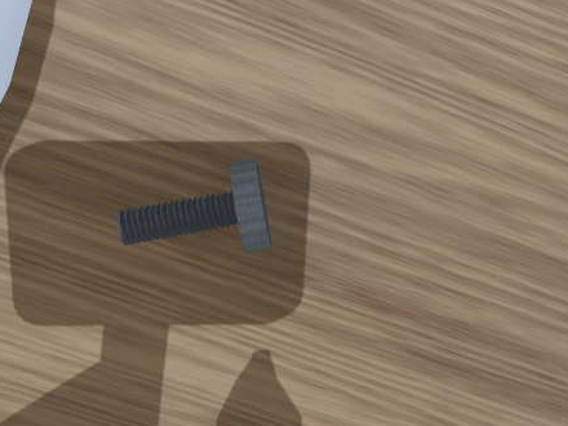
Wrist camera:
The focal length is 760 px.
Query: How far away from the viewer does the bolt at (205, 213) sit, in centimeters? Format: JSON
Result: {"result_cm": 15.8}
Query: Tell me the distance from the camera to the spot at (331, 40). I need it in centimeters. Format: JSON
Result: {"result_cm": 15.8}
Query: Find the depth of the spot at (27, 25). I need it in centimeters. Format: JSON
Result: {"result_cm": 15.4}
Query: Does the spot at (203, 269) lie beyond 38 centimetres of the camera? Format: JSON
Result: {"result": false}
Query: How far does the spot at (213, 217) lie from the point of view of this shot, in centimeters? Format: JSON
Result: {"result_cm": 15.9}
Query: Check whether the distance from the camera to the spot at (287, 350) exceeds 40 centimetres. Format: JSON
Result: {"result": false}
